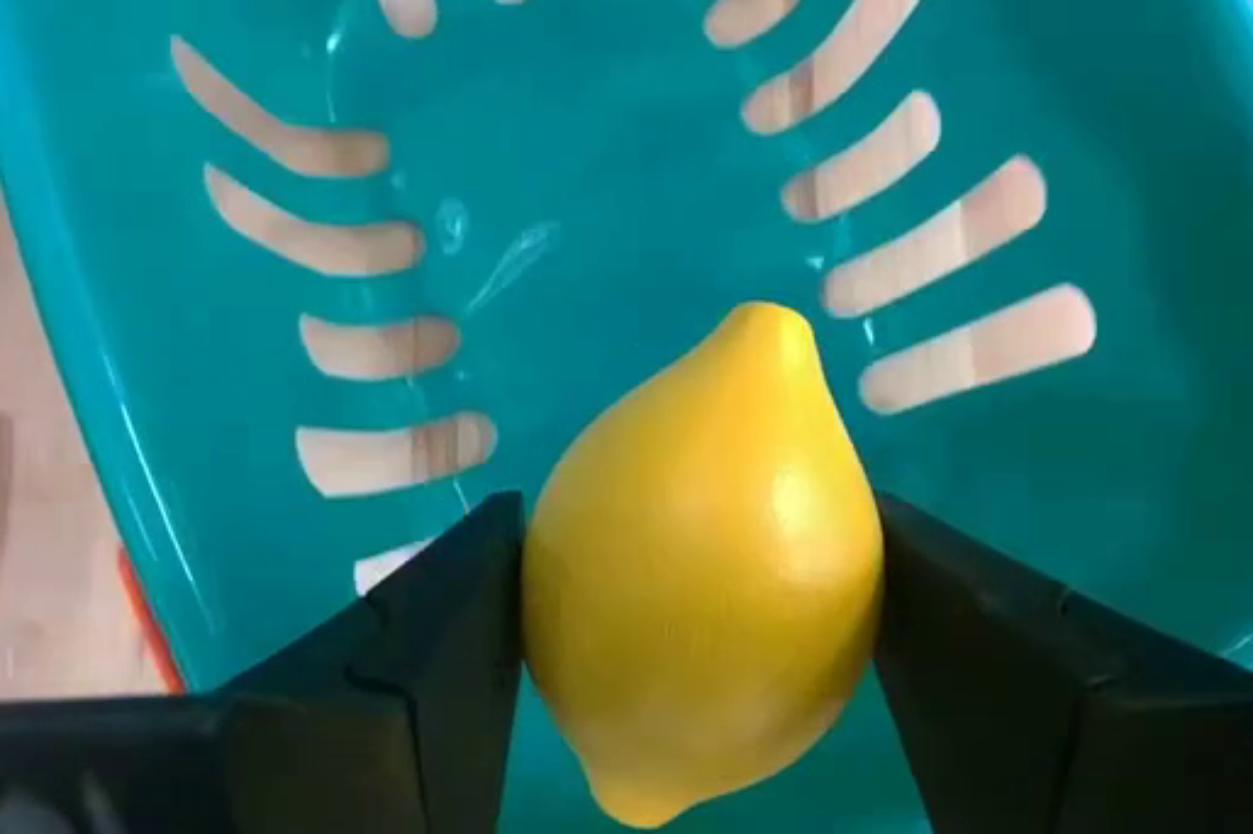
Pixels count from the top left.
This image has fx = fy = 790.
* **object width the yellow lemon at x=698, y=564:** 4.2 centimetres
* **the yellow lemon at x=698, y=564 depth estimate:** 8.1 centimetres
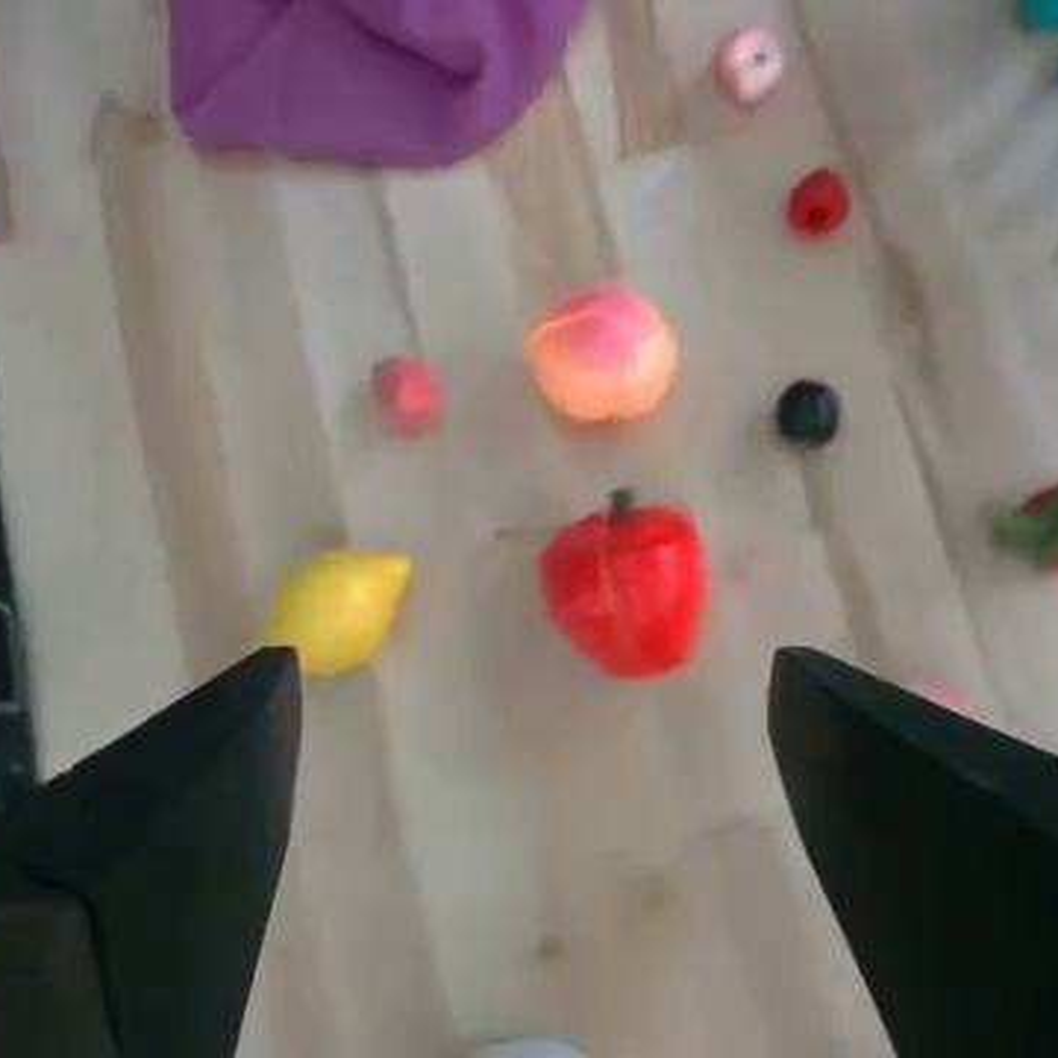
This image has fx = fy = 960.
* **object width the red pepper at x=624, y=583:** 5.7 centimetres
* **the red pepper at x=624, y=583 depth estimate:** 32.1 centimetres
